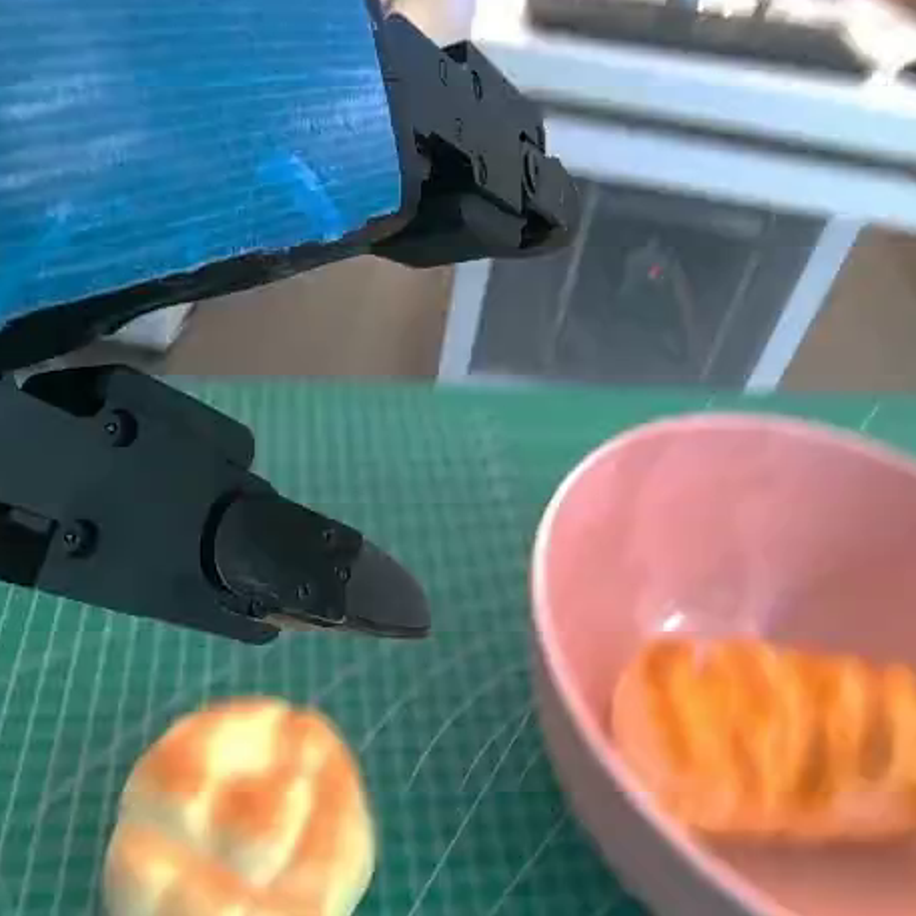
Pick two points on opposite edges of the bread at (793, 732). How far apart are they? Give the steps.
Real size ≈ 6.0 cm
Edge pixels: (788, 845), (797, 648)
Size in pixels = √((797 − 788)² + (845 − 648)²) = 197 px
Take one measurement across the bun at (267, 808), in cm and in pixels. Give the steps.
Real size ≈ 6.9 cm
Edge pixels: (119, 808), (369, 808)
Size in pixels = 369 − 119 = 250 px
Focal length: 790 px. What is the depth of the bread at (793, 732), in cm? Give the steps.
Depth = focal length × real size / size in pixels = 790 × 6.0 / 197 = 24.1 cm
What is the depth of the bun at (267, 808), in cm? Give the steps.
Depth = focal length × real size / size in pixels = 790 × 6.9 / 250 = 21.8 cm
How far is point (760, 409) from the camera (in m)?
0.47
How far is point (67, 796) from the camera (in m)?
0.25
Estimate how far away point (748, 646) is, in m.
0.26
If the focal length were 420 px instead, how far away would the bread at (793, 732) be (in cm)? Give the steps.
Depth = focal length × real size / size in pixels = 420 × 6.0 / 197 = 12.8 cm
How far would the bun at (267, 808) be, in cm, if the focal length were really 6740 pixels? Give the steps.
Depth = focal length × real size / size in pixels = 6740 × 6.9 / 250 = 186.0 cm
